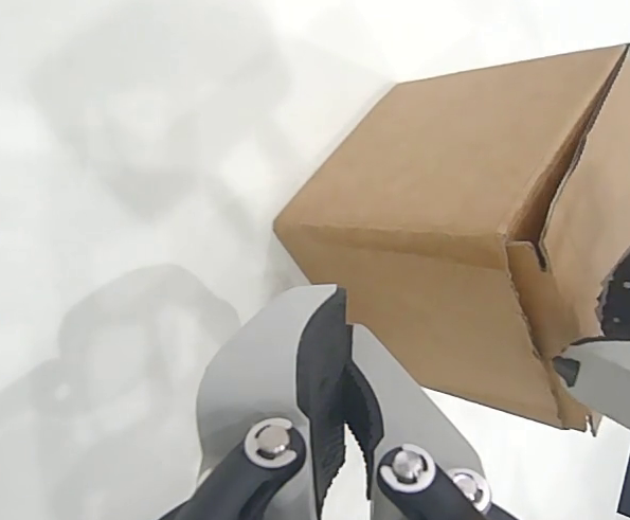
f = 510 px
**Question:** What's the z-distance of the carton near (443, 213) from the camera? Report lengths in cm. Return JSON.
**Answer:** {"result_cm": 12.7}

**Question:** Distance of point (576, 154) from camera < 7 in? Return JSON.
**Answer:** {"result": true}

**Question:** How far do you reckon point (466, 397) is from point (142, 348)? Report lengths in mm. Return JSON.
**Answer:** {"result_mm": 105}

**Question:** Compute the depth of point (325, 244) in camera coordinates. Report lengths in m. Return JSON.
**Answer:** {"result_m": 0.154}

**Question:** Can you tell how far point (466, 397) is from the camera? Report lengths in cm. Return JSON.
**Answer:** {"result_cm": 16.5}

